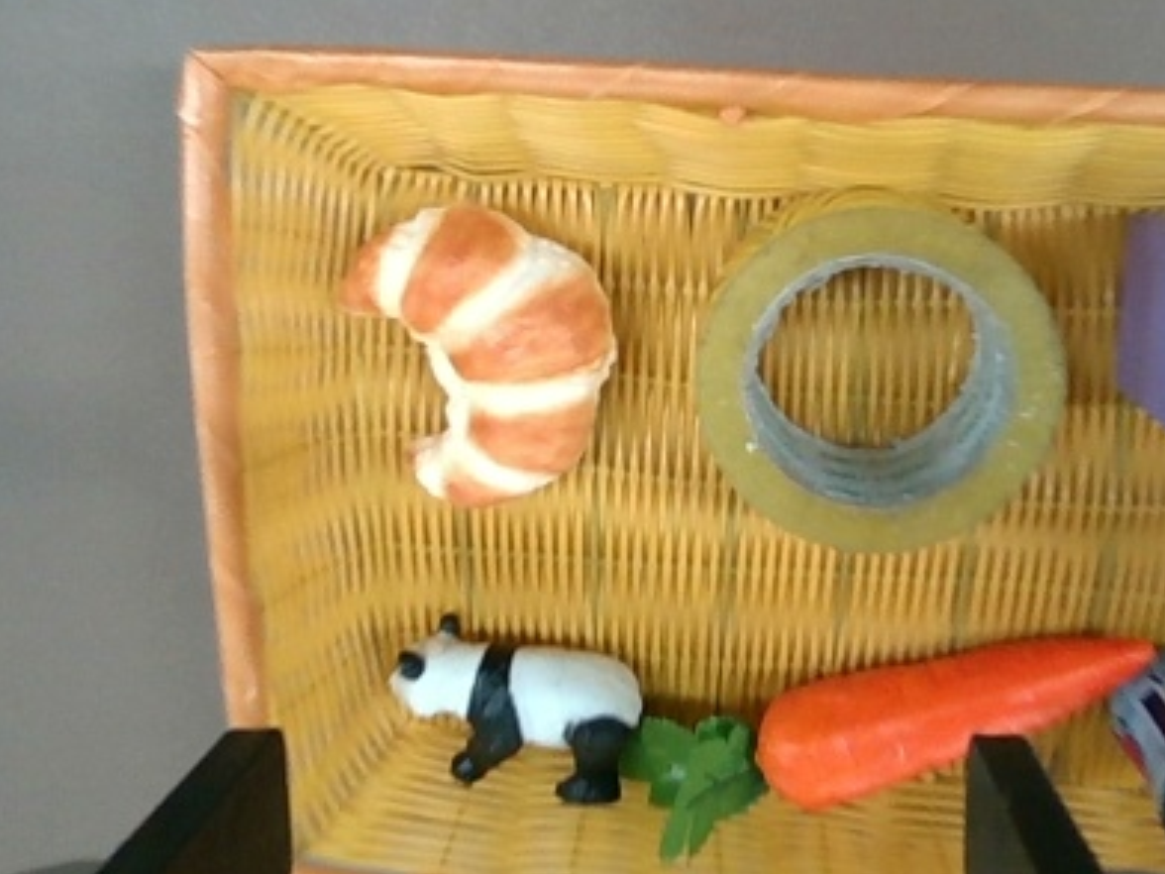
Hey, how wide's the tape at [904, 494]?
I'd put it at 112 millimeters.
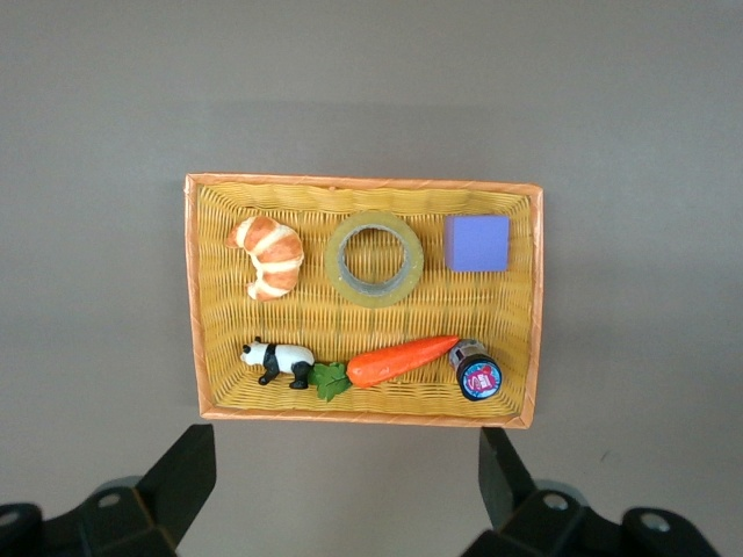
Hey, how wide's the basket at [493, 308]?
I'd put it at 280 millimeters.
